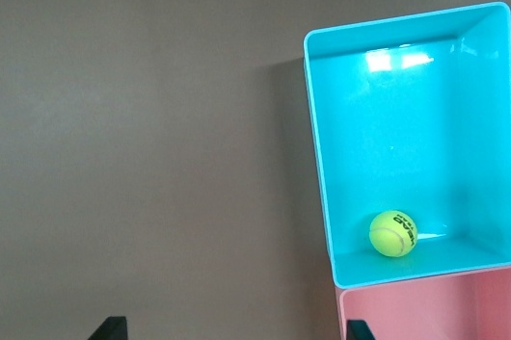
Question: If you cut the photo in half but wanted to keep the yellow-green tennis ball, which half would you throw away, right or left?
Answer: left

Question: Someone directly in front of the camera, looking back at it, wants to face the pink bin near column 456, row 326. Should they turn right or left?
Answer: left

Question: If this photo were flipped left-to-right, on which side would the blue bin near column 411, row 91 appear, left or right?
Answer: left

